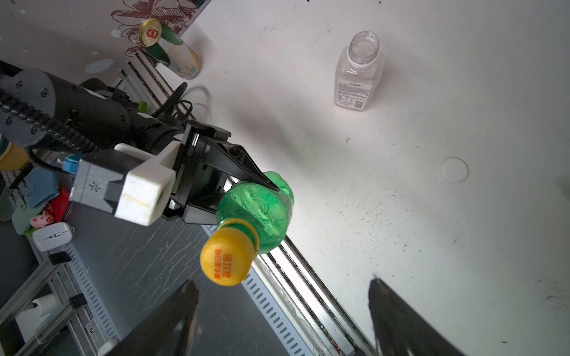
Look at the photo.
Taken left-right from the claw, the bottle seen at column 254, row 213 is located 2.4 cm to the left.
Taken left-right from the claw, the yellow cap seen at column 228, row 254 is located 3.1 cm to the left.
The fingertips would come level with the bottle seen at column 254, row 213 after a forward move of 6.7 cm.
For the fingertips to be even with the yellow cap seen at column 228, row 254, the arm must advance 1.7 cm.
